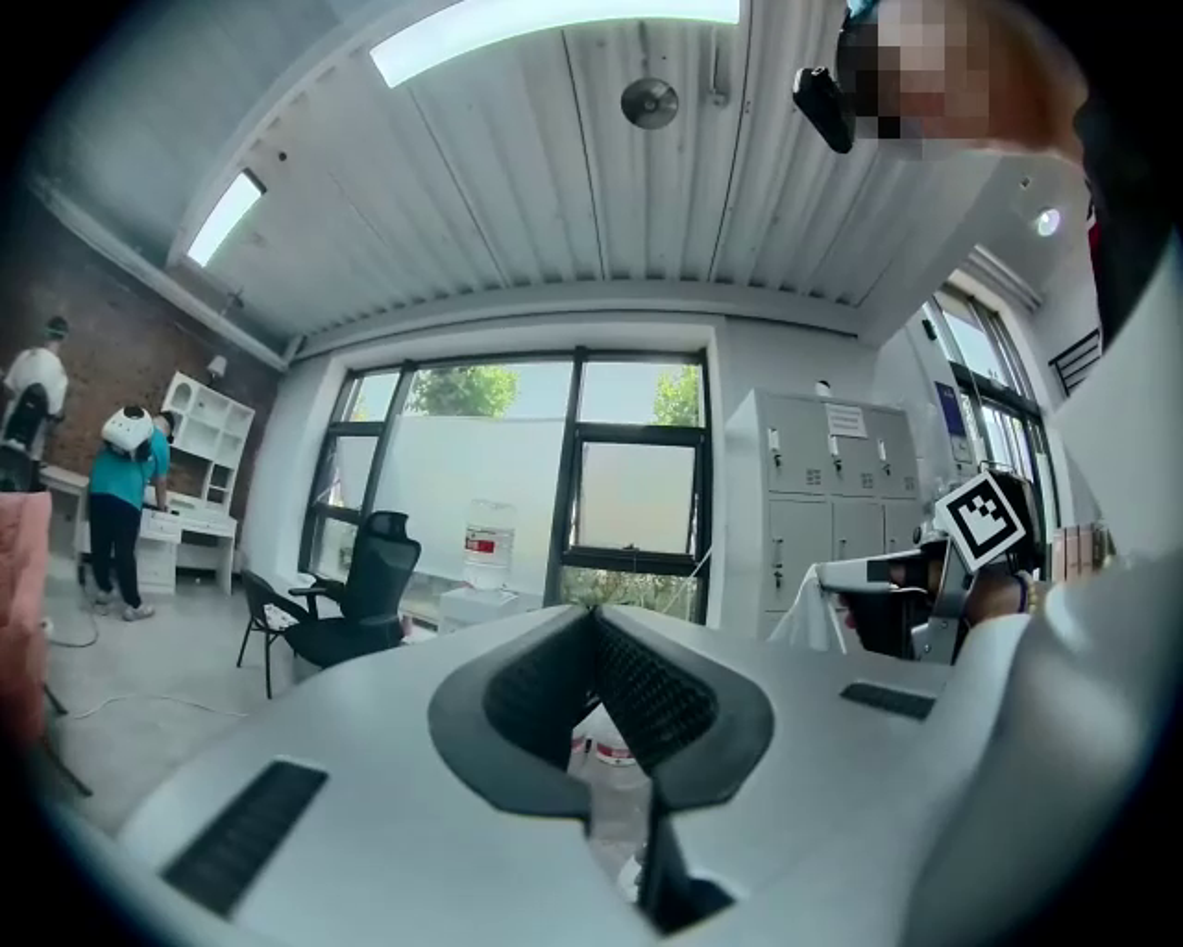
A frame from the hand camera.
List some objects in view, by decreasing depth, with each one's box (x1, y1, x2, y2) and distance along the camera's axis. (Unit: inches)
black office chair: [283, 512, 421, 668], 58.5 in
clear plastic bottle: [464, 499, 516, 590], 51.9 in
grey metal locker: [762, 398, 835, 494], 42.8 in
grey metal locker: [763, 498, 834, 612], 39.0 in

